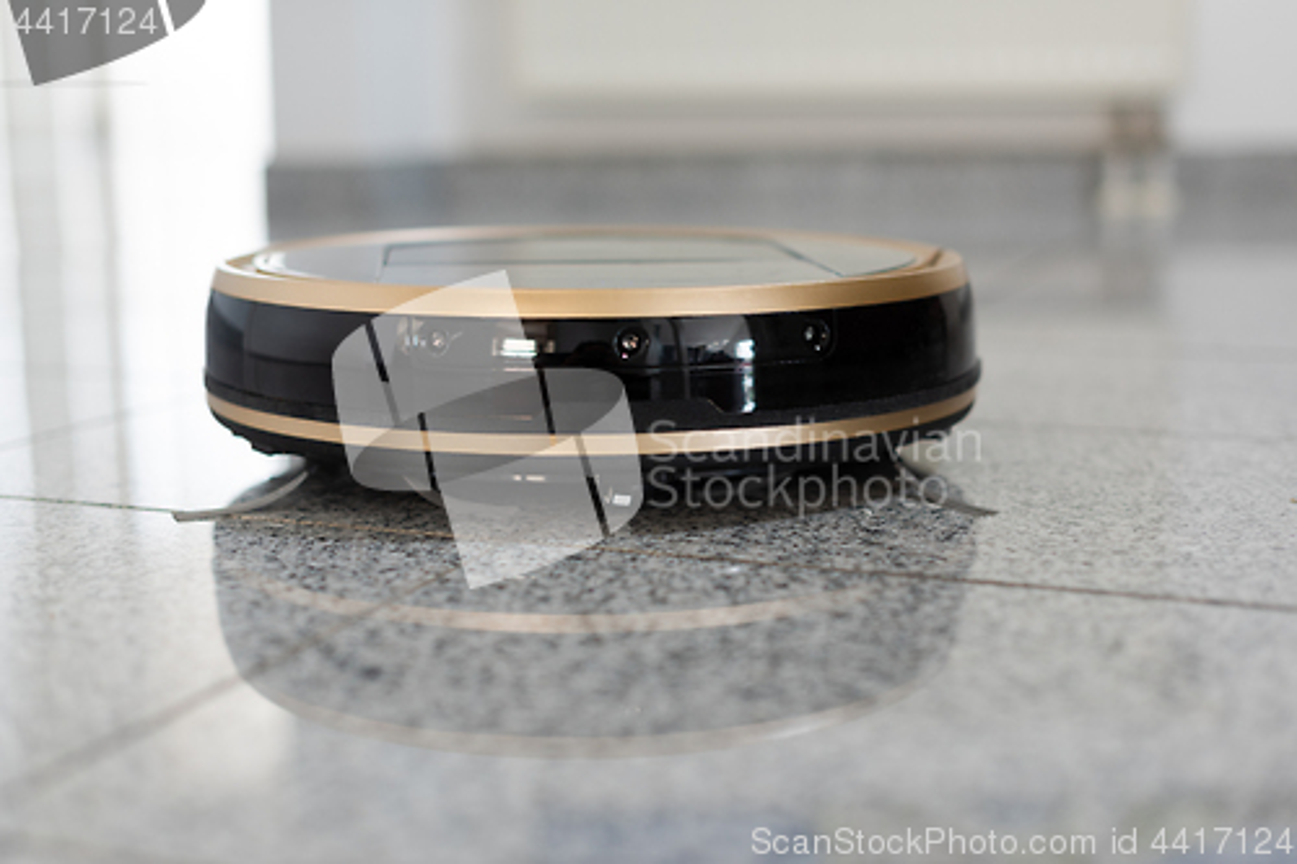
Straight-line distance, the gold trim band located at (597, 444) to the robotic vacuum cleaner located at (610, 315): 5.2 centimetres.
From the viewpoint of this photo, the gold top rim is 73.5 centimetres away.
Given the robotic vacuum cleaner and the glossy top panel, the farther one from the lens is the glossy top panel.
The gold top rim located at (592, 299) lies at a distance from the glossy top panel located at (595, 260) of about 12.4 centimetres.
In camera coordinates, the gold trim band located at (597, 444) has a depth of 73.3 centimetres.
